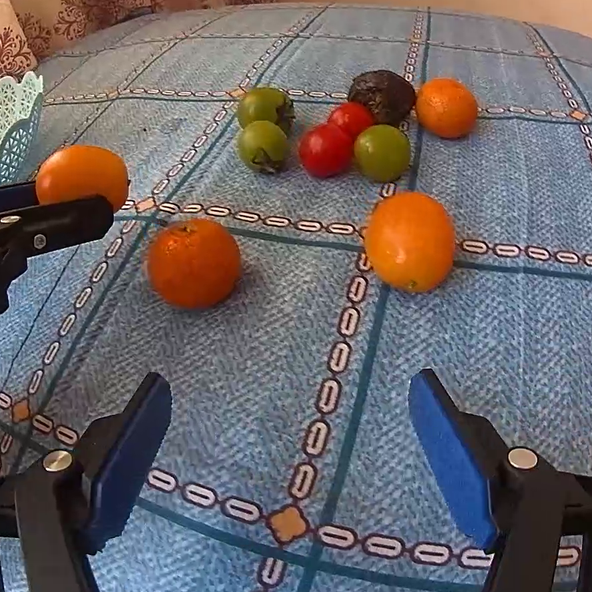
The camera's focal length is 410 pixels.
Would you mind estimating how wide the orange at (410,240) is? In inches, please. 1.4 inches
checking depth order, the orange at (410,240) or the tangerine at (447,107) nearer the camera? the orange
